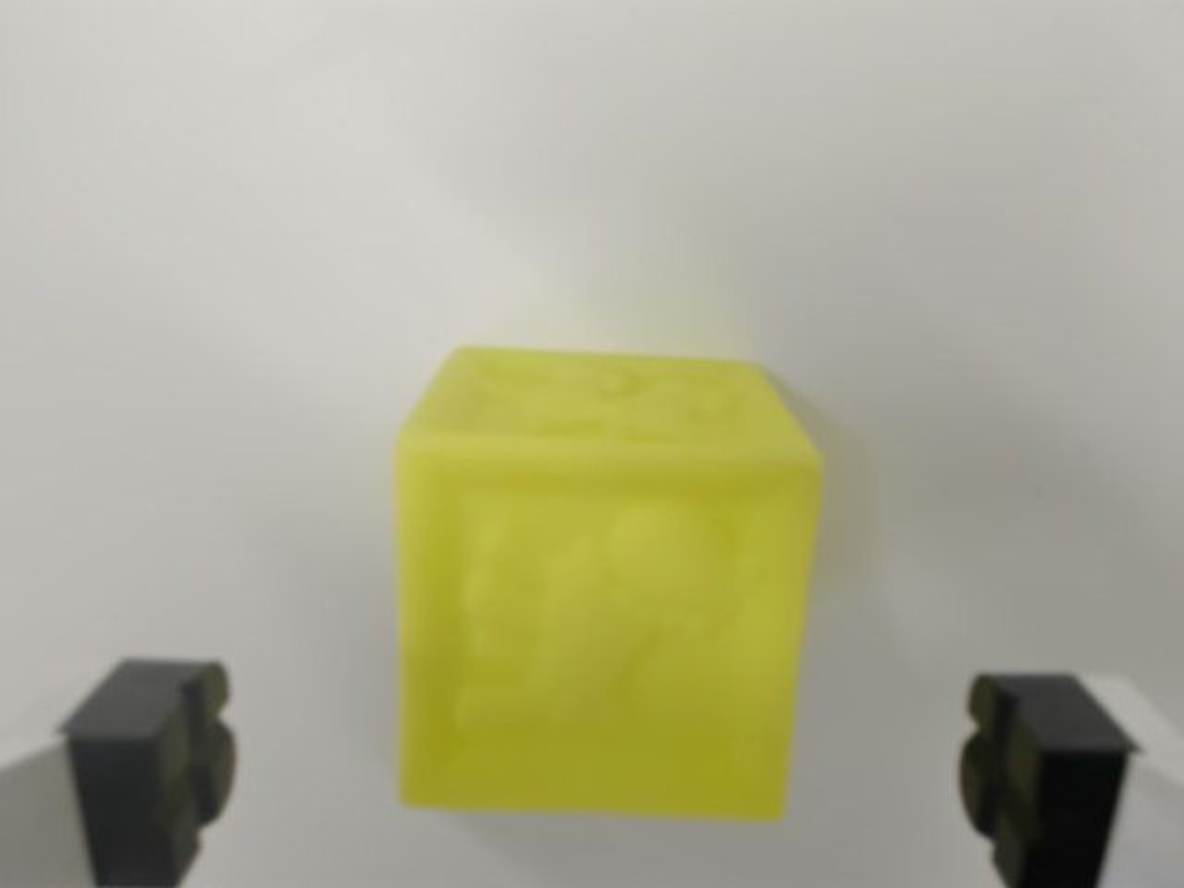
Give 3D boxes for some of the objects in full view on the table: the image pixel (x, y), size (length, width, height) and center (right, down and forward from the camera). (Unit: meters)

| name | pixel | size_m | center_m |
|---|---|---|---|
| yellow cube | [605, 559] | [0.055, 0.053, 0.051] | [0.001, 0.017, 0.146] |

